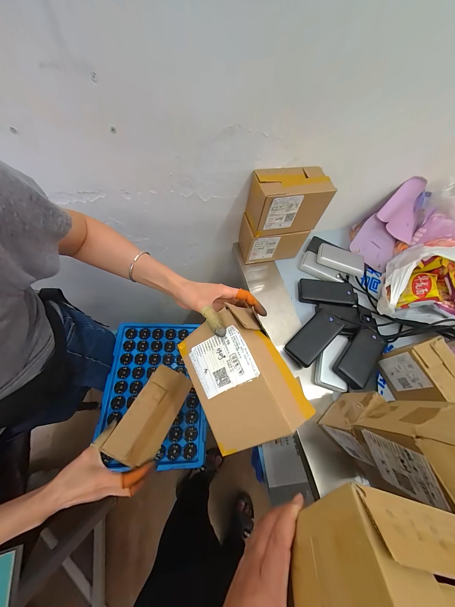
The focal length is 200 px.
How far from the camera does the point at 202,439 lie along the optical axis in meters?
0.518

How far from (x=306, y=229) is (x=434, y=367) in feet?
1.390

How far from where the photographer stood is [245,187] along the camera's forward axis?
1.627 ft

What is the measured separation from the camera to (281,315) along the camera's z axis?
22.08 inches

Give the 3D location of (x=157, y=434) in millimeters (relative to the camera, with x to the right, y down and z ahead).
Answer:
(-135, 252, 381)

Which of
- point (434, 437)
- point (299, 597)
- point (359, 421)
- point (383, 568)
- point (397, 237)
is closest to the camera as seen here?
point (383, 568)

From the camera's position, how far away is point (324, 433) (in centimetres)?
60.1

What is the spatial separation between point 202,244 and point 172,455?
0.599 metres

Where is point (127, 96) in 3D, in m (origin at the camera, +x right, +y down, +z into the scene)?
(-0.150, -0.309, 0.297)

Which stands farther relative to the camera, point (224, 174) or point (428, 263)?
point (428, 263)

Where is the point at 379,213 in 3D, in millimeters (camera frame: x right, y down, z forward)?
(491, -289, 641)

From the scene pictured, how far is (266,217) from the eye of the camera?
1.560 ft

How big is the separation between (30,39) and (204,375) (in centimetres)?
48.7

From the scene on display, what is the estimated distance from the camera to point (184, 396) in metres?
0.437

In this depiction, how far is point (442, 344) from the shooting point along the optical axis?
440 mm

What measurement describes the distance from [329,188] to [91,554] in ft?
5.497

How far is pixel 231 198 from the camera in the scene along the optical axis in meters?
0.514

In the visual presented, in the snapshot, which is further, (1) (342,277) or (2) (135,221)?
(1) (342,277)

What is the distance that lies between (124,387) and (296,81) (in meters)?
0.704

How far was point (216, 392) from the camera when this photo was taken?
29.2cm

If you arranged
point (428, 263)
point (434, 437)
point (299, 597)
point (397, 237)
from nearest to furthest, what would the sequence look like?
point (299, 597) < point (434, 437) < point (428, 263) < point (397, 237)

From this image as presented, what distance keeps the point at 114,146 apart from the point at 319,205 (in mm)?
449

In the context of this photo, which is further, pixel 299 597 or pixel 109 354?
pixel 109 354
